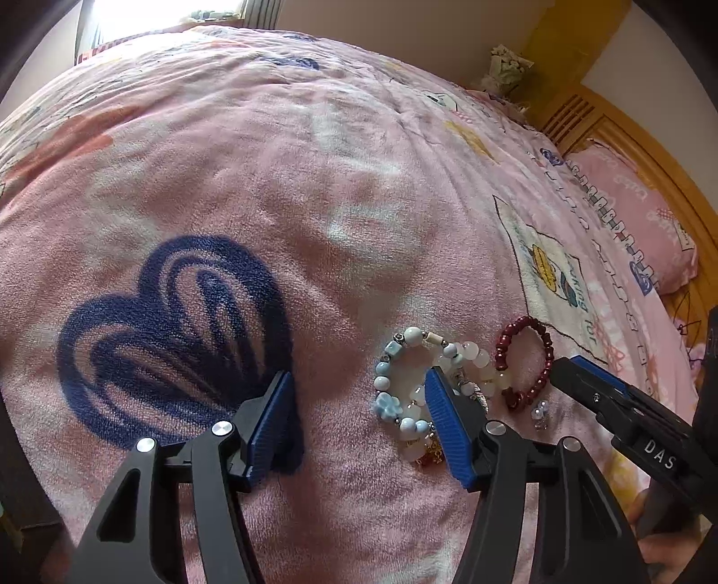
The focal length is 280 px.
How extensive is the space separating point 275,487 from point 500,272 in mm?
202

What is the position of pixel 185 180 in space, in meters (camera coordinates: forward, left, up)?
(0.131, 0.105, 0.078)

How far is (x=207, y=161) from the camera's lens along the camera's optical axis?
5.72 inches

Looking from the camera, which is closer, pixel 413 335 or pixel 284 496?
pixel 284 496

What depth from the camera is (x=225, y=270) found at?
0.118m

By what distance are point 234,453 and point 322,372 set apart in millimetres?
59

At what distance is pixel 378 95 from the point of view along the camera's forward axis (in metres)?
0.358

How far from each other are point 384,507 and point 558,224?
0.457 m

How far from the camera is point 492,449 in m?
0.067

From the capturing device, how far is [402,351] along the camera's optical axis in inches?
5.45

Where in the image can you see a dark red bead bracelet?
[525, 359]

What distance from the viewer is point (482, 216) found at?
0.231 metres

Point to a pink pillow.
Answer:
[637, 210]

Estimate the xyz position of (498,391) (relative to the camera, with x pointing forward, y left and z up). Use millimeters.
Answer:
(147, -86, -50)

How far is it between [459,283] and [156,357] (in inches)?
6.68

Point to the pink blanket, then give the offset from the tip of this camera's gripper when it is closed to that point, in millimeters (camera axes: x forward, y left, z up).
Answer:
(313, 179), offset (40, 29, 122)

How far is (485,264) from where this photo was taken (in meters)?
0.188

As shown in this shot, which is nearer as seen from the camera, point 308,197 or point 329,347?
point 329,347

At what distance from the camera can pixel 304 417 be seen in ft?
0.359

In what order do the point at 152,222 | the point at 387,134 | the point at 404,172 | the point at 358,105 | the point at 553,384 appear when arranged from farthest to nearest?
the point at 358,105 > the point at 387,134 > the point at 404,172 > the point at 553,384 > the point at 152,222
